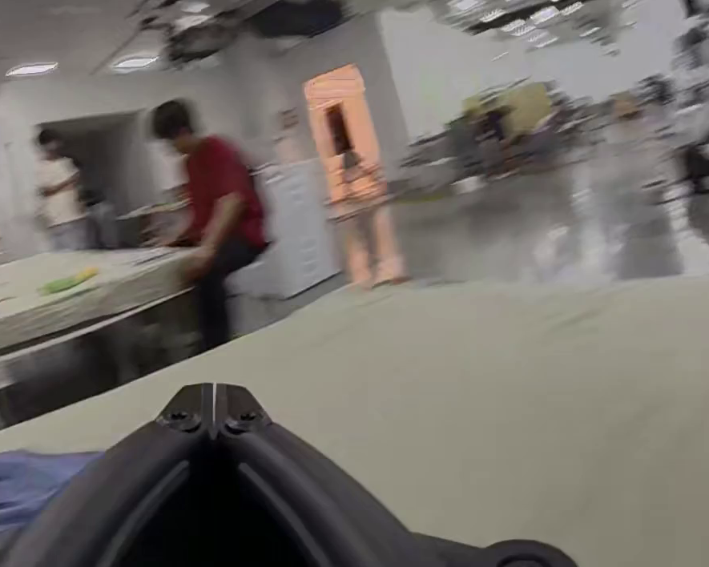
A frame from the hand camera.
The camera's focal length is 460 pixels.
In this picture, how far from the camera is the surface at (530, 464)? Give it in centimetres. ~47.6 centimetres
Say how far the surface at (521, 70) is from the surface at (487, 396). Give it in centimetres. ~834.0 centimetres
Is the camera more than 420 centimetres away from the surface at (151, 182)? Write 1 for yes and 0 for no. 1
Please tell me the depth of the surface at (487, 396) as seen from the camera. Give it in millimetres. ~634 millimetres
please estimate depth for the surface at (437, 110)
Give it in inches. ~285.0 inches
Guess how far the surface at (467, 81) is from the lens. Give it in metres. ~7.514 metres
